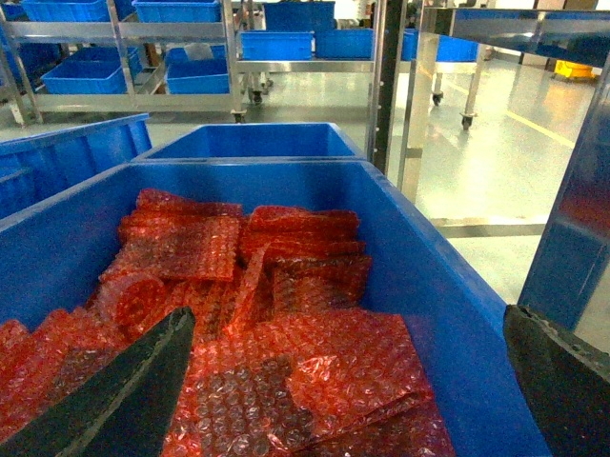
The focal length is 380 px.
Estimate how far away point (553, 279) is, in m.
0.242
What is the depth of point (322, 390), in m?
0.236
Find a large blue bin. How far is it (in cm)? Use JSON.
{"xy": [299, 145], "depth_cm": 99.9}
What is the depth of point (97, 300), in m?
0.372
